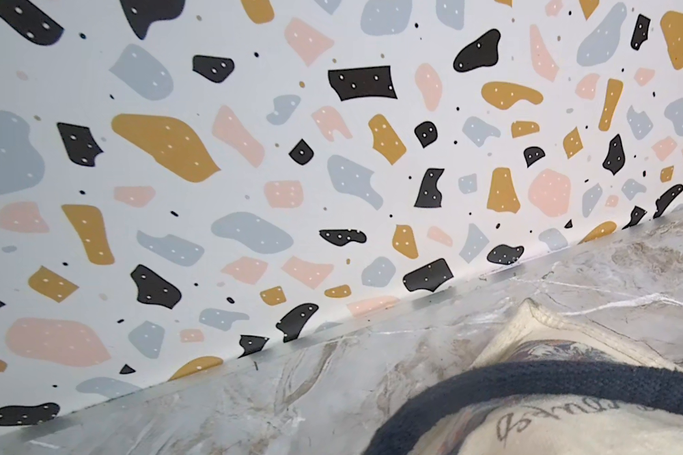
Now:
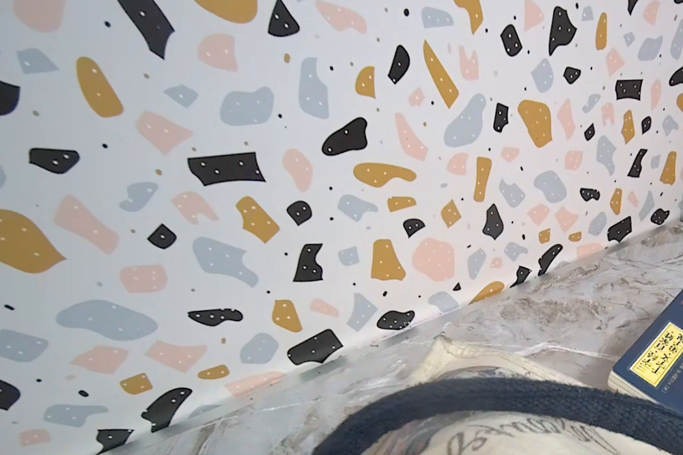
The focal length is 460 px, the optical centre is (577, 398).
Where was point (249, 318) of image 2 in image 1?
[372, 241]
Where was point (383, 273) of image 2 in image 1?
[499, 204]
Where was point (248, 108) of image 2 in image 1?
[387, 16]
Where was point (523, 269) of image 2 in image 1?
[638, 210]
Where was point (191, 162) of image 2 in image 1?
[331, 75]
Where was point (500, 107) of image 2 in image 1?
[642, 19]
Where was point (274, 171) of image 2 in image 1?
[406, 88]
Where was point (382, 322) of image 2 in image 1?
[492, 256]
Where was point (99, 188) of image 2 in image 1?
[250, 99]
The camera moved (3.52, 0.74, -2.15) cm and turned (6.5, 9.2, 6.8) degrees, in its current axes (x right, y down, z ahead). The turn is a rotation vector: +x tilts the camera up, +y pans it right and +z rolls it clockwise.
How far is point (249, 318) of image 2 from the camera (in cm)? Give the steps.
In image 1: (372, 241)
Lens distortion: small, but non-square pixels can throw off triangulation
Depth ≈ 48.2 cm
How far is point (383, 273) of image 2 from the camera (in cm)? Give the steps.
In image 1: (499, 204)
Lens distortion: small, but non-square pixels can throw off triangulation
Depth ≈ 55.2 cm
